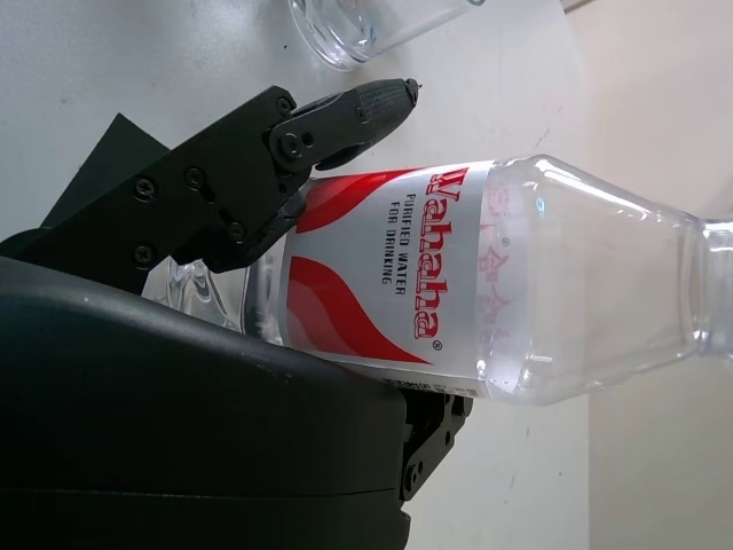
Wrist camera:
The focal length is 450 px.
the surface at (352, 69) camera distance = 27.5 cm
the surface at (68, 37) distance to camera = 15.1 cm
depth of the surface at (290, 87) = 23.3 cm
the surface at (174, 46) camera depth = 18.3 cm
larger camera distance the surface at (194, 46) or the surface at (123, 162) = the surface at (194, 46)
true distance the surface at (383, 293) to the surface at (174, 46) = 15.9 cm
